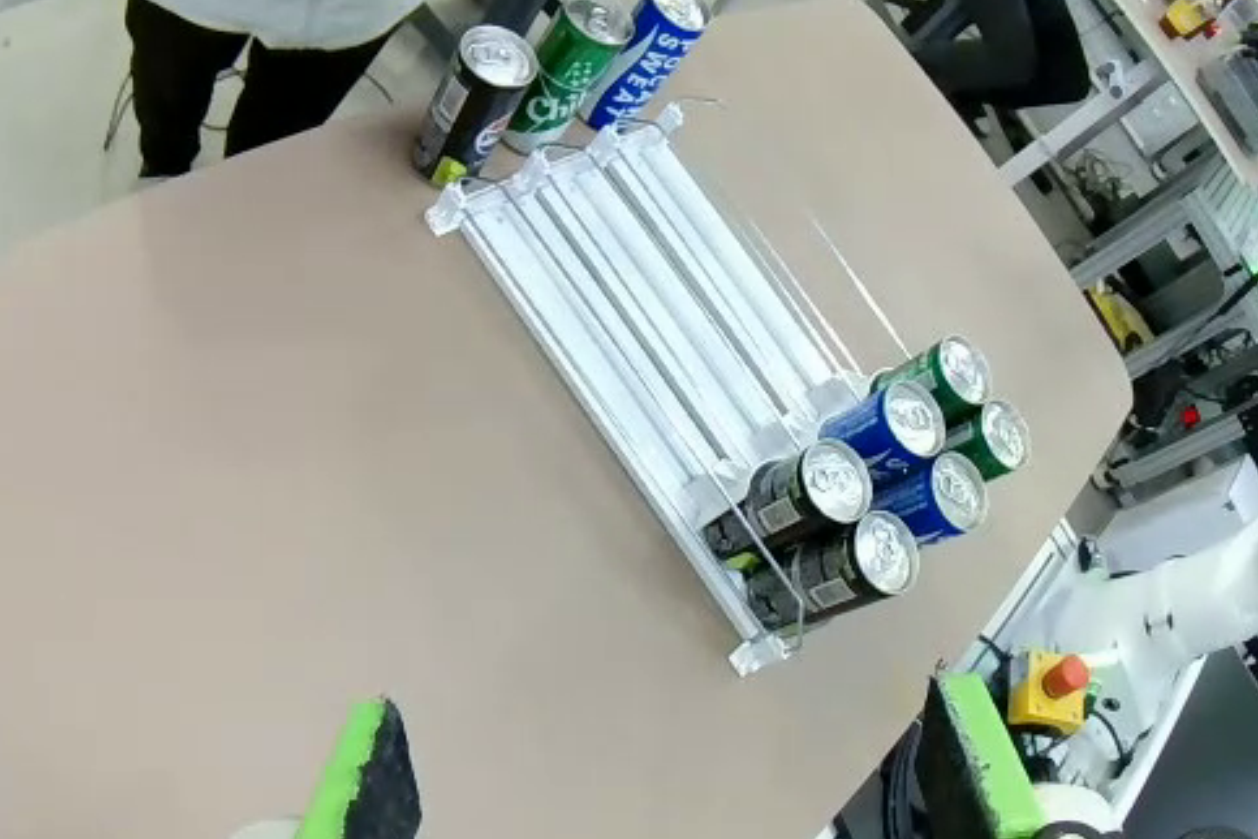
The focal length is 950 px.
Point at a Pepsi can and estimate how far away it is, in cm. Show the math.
Pixel: (894, 426)
Opposite edges: (867, 399), (911, 470)
Size in pixels = sqrt((911 - 867)^2 + (470 - 399)^2) = 84 px
True size ≈ 5.2 cm
Depth = focal length * true size / size in pixels = 950 * 5.2 / 84 = 58.8 cm
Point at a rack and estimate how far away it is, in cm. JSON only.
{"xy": [675, 321], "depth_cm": 68.4}
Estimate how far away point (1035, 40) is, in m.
2.271
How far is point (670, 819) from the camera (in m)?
0.553
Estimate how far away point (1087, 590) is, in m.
0.983
